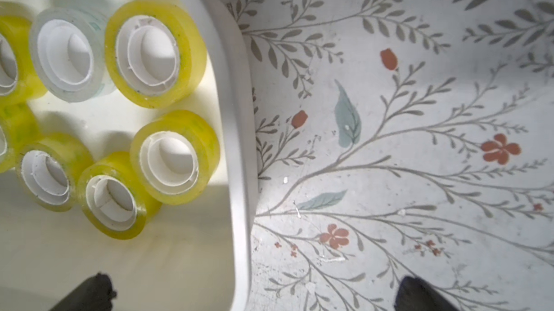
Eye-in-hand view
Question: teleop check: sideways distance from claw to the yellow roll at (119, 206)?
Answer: 9.5 centimeters left.

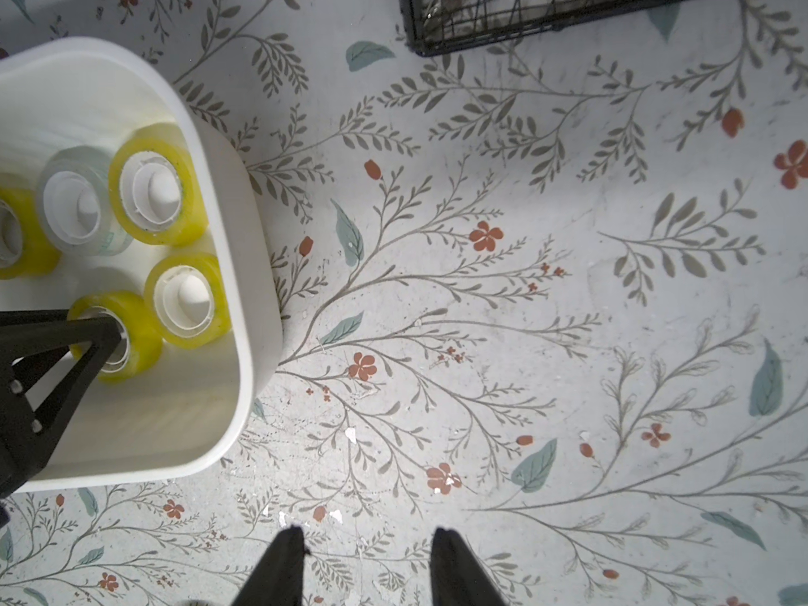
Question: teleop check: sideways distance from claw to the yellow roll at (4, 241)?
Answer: 22.4 centimeters left.

